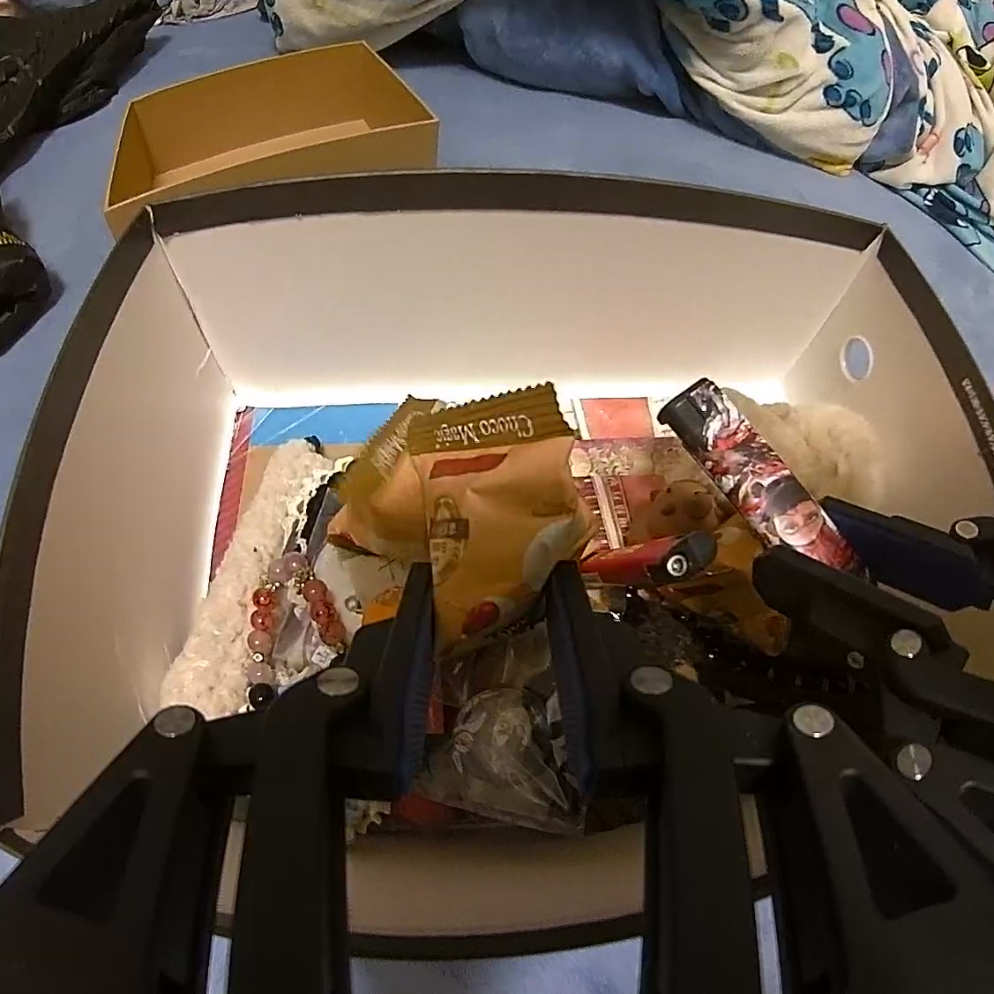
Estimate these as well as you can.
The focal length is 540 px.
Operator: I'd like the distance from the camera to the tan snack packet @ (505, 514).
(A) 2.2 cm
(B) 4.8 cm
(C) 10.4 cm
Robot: C
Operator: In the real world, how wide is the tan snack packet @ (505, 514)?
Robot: 3.2 cm.
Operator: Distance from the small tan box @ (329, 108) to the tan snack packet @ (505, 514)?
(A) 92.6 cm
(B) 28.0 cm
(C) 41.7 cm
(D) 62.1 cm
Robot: C
